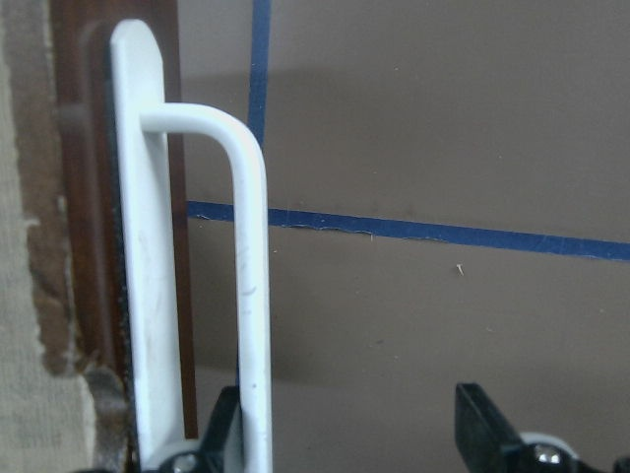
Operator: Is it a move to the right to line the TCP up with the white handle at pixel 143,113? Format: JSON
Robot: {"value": false}
